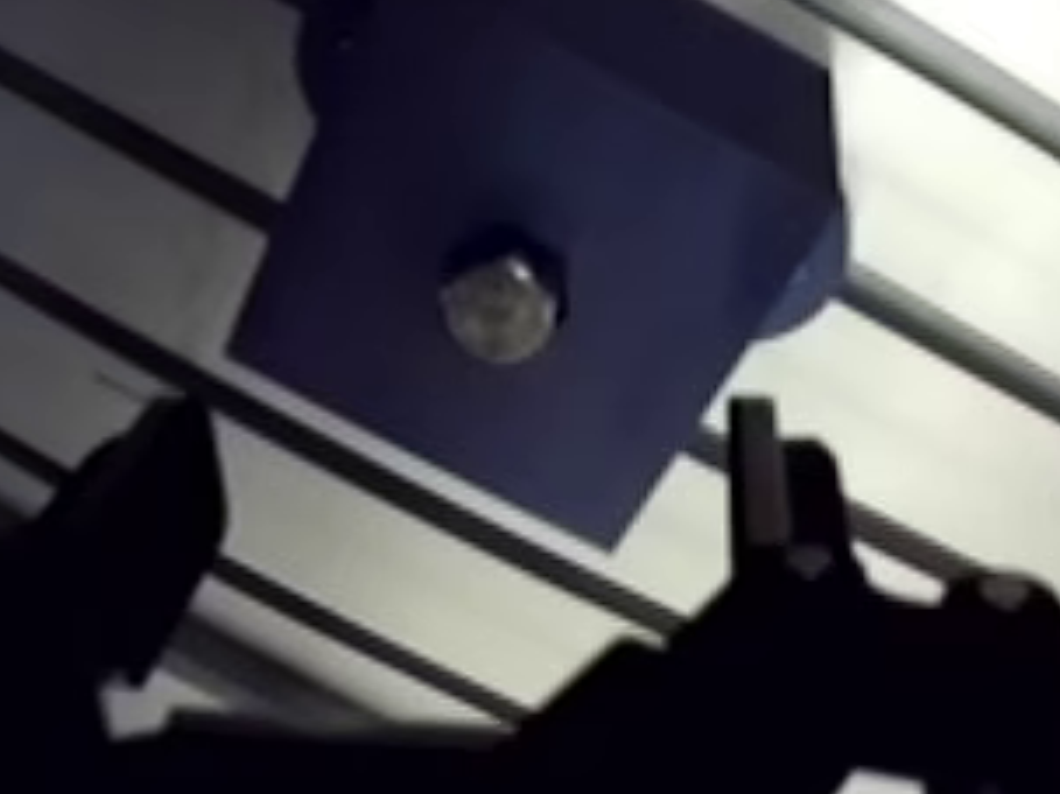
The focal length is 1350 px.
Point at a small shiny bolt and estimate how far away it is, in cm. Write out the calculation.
Position in the image: (502, 306)
Endpoints: (473, 263), (531, 359)
Apparent span = sqrt((531 - 473)^2 + (359 - 263)^2) = 112 px
Actual span: about 1.7 cm
Distance = focal length * actual span / apparent span = 1350 * 1.7 / 112 = 20.5 cm
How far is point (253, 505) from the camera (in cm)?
31.3
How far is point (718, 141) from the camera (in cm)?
19.4
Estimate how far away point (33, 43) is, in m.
0.265
